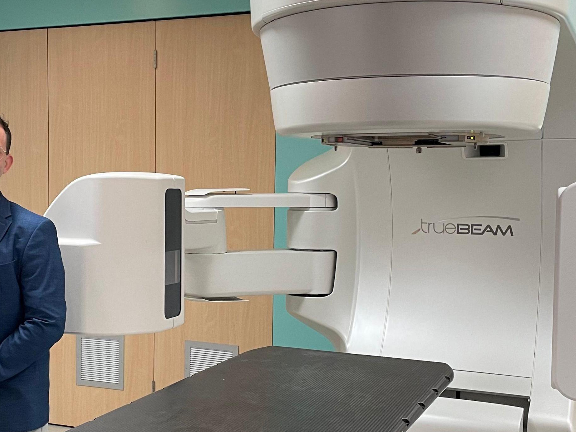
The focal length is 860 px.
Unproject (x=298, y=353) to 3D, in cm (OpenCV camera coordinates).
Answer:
(2, 29, 182)

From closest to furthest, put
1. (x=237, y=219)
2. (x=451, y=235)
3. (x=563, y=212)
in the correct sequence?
(x=563, y=212), (x=451, y=235), (x=237, y=219)

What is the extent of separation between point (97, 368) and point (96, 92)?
4.06ft

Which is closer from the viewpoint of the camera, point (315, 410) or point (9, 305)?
point (315, 410)

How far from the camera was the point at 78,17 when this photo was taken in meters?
3.70

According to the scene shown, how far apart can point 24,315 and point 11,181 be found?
2.27 metres

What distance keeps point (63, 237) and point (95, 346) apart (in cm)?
227

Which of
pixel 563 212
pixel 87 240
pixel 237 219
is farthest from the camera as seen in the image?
pixel 237 219

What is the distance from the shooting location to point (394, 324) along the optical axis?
2.07 meters

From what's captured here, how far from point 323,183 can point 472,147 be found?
1.20 ft

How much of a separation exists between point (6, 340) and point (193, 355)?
1.97 meters

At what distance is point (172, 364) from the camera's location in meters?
3.66

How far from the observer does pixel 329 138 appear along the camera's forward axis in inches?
63.7

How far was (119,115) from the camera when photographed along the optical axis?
3697mm

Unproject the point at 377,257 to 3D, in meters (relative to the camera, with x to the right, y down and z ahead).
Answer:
(0.21, 0.10, 2.11)

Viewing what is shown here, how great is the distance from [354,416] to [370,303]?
0.78m

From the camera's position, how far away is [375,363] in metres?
1.71

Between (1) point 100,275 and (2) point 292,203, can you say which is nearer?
(1) point 100,275

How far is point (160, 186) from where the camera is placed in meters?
1.61

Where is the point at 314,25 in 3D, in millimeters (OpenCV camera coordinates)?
(39, -304, 1403)

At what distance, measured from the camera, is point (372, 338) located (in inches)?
81.5

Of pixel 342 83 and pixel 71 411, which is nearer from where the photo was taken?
pixel 342 83

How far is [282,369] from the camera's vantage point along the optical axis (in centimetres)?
165
